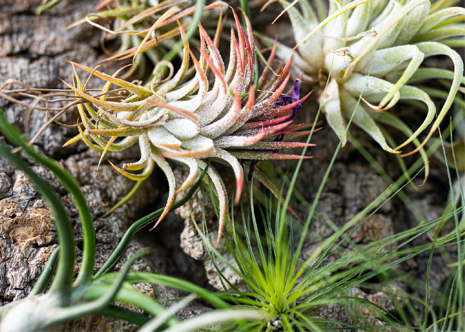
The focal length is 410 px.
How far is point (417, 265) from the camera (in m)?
0.18
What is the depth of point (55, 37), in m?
0.19
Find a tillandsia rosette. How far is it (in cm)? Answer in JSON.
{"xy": [197, 117], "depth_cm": 13.5}
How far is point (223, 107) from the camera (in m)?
0.14
